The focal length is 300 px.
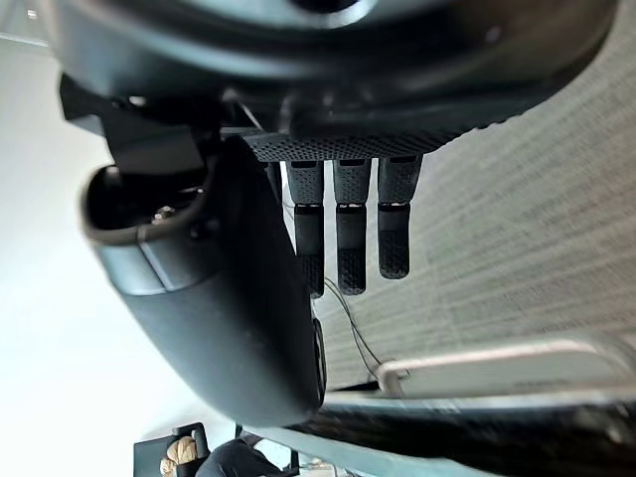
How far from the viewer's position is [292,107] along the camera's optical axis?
0.062 m

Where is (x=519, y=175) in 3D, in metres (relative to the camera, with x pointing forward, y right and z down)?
(0.687, 0.445, -0.156)

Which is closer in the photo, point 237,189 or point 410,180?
point 237,189

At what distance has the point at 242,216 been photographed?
5.1 centimetres

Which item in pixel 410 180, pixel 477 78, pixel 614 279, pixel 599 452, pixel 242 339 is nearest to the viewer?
pixel 477 78

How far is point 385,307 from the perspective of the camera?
1095 mm

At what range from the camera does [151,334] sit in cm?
6.9

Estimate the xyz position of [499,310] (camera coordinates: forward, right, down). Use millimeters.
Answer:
(724, 420, 159)

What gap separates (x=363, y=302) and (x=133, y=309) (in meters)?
1.189

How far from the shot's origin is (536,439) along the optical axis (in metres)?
0.104

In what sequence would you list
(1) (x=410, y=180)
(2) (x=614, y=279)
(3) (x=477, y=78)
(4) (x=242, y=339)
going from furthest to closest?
(2) (x=614, y=279)
(1) (x=410, y=180)
(4) (x=242, y=339)
(3) (x=477, y=78)

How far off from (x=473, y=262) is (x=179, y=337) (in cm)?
83.5

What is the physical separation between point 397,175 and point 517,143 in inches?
28.36

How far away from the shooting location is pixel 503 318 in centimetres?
71.6

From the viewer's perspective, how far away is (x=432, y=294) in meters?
0.903

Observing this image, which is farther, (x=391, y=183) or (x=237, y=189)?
(x=391, y=183)

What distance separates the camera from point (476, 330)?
2.543 feet

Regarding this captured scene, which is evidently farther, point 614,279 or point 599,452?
point 614,279

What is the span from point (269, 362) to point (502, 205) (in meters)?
0.794

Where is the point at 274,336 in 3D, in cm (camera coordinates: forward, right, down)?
(6.8, -1.1, 2.1)

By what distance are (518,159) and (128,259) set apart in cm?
82.2

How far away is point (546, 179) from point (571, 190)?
0.055 meters

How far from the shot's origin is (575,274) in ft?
1.936
